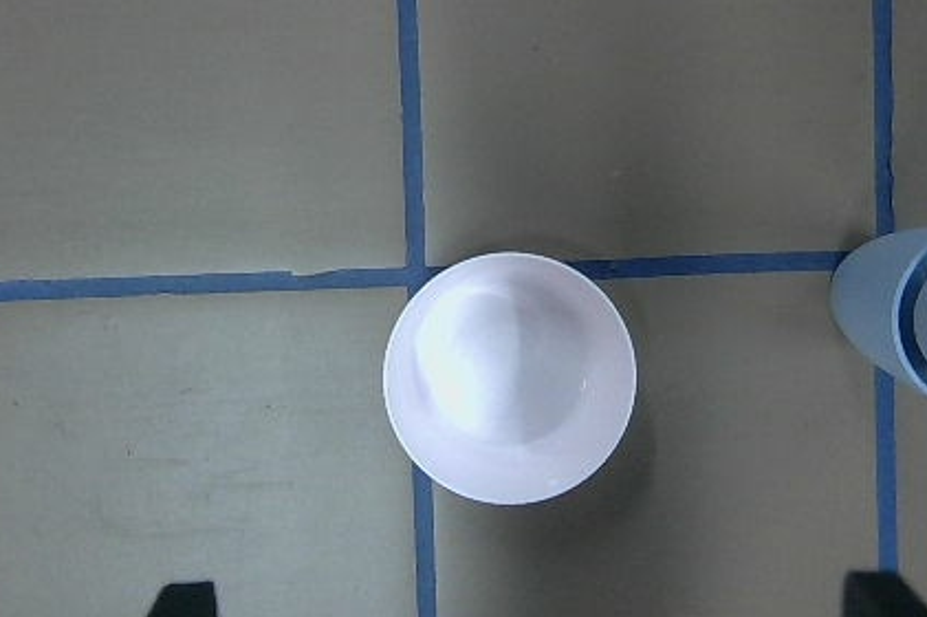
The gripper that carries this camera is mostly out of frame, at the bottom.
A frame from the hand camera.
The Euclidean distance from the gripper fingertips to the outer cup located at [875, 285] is 13.7 inches.
